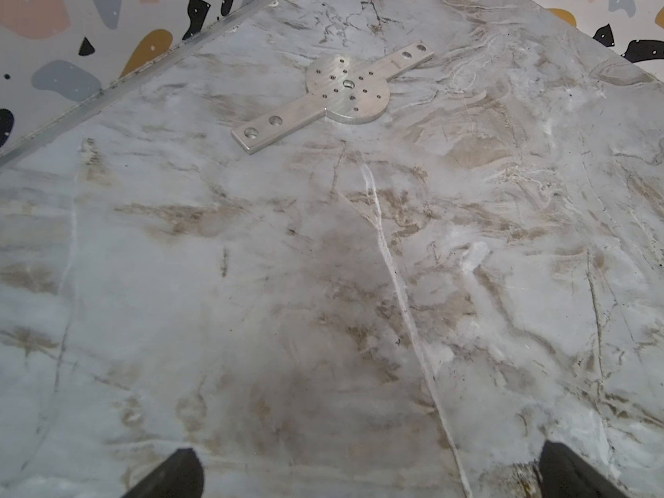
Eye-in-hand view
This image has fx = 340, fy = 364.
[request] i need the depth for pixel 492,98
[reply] 0.30 meters.
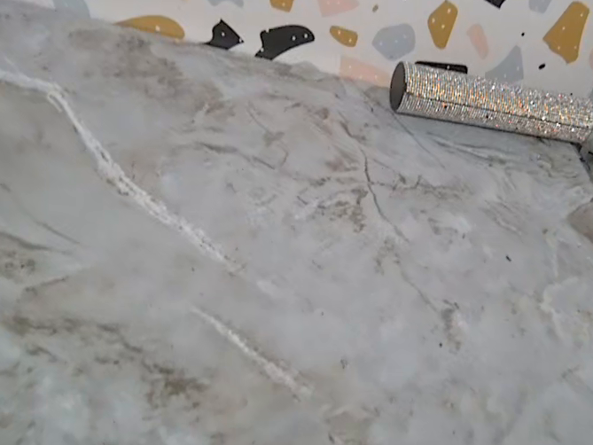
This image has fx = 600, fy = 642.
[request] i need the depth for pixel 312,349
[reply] 0.29 meters.
